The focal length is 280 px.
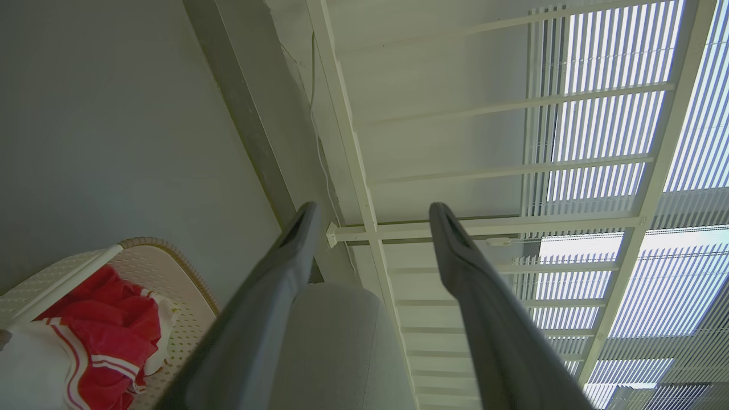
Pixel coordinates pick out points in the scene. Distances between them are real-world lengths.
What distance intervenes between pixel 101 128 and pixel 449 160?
97.6 centimetres

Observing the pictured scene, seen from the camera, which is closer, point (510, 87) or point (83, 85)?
point (83, 85)

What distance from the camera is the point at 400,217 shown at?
1.21 meters

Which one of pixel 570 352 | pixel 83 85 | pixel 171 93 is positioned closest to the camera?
pixel 83 85

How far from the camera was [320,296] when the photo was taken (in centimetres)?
68.7

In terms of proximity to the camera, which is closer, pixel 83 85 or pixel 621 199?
pixel 83 85

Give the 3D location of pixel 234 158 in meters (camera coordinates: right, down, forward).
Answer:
(-0.317, -0.091, 0.677)

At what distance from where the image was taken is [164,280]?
15.19 inches

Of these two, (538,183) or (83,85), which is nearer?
(83,85)

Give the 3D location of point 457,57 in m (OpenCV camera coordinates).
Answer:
(0.295, -0.438, 0.868)

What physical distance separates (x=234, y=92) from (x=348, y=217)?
689mm

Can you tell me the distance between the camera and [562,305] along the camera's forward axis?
1.06 meters

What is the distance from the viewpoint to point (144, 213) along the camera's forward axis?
0.46 meters

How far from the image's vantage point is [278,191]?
0.78m

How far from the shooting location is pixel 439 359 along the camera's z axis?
52.59 inches

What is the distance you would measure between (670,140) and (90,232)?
123.3 centimetres

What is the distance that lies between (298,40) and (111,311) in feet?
2.64

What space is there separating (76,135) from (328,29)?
0.54 m

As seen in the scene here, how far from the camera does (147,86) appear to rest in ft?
1.56

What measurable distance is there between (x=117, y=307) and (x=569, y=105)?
43.36 inches

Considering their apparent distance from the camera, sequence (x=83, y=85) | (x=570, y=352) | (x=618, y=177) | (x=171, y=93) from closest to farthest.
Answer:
(x=83, y=85) < (x=171, y=93) < (x=618, y=177) < (x=570, y=352)

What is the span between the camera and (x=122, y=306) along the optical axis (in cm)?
35.9

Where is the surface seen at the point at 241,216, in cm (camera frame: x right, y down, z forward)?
(-30.4, 5.3, 68.8)
